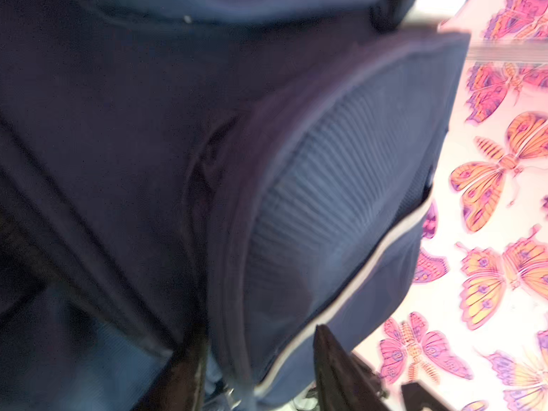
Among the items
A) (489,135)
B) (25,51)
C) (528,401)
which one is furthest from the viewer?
(489,135)

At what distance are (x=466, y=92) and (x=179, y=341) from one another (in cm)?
89.7

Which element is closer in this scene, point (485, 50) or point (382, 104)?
point (382, 104)

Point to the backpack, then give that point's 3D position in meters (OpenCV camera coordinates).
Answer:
(118, 142), at (-0.037, -0.014, 0.055)

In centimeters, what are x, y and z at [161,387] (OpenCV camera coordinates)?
(-3.0, 4.5, 6.2)

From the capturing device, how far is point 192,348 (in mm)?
77

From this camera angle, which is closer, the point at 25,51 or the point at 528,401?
the point at 25,51

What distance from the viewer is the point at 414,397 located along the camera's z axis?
0.166 metres

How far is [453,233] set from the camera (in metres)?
0.655

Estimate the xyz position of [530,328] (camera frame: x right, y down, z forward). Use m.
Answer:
(0.571, 0.257, 0.562)

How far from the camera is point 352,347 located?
0.173 meters

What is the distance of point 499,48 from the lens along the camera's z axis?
2.090 ft

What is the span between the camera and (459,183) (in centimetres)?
66.4

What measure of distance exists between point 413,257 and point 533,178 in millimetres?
665

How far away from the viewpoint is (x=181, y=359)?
0.072 meters

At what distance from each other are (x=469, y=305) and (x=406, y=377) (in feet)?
0.792

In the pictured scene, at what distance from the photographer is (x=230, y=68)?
6.0 centimetres

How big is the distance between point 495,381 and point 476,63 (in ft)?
2.480
